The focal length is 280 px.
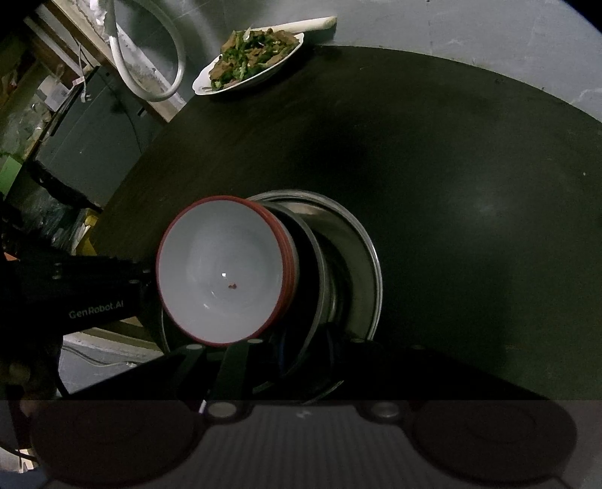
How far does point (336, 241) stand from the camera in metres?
0.177

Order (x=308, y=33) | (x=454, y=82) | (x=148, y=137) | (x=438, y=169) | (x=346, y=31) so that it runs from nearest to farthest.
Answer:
(x=438, y=169) < (x=454, y=82) < (x=346, y=31) < (x=308, y=33) < (x=148, y=137)

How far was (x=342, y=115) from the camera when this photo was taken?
0.278 meters

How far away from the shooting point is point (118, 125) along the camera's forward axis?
0.762 metres

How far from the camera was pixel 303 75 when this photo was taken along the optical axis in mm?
338

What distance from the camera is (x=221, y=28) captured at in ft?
1.356

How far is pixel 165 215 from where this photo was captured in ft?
1.035

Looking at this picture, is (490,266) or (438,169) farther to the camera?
(438,169)

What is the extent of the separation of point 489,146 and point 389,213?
127mm

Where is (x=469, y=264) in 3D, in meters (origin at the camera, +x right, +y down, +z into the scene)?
(0.121, 0.002, 0.181)

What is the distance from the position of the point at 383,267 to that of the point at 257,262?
0.315 feet

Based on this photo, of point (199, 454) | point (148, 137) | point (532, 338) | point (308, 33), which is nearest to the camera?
point (199, 454)

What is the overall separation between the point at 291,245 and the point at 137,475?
0.403ft

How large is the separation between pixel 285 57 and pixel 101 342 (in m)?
0.902

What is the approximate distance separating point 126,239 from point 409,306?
355 millimetres

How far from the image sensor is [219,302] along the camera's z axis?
16.3 centimetres

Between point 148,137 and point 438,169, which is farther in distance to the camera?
point 148,137

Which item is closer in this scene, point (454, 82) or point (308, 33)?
point (454, 82)

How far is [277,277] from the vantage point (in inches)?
5.96

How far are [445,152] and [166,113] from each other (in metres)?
0.725

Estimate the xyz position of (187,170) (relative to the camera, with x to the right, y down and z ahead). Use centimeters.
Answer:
(-15.4, -12.0, 33.5)

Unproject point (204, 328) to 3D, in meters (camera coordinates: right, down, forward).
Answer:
(-0.057, 0.038, 0.150)

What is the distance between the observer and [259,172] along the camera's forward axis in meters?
0.284
